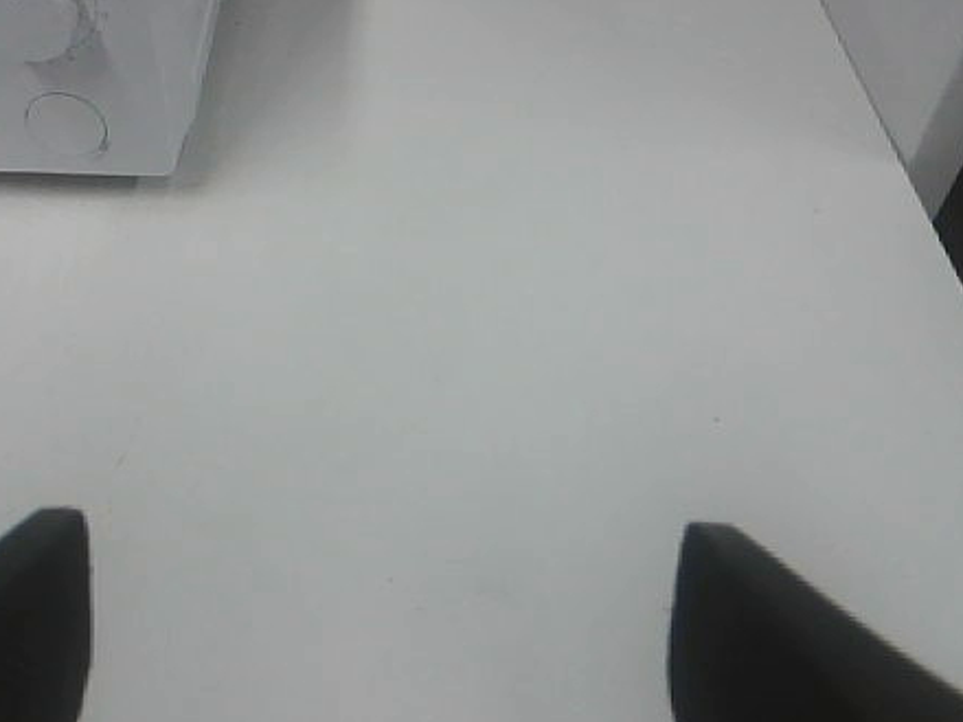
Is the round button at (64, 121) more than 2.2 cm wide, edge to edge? Yes.
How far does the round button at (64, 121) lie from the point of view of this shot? The camera is 47.5 cm from the round button at (64, 121).
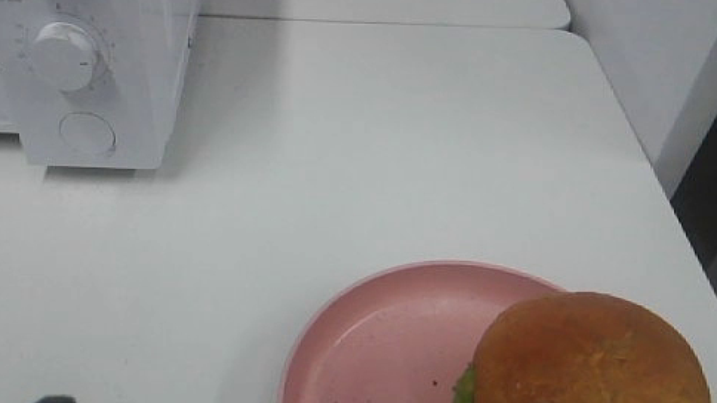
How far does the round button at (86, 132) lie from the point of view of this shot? The camera is 47.5 cm from the round button at (86, 132).
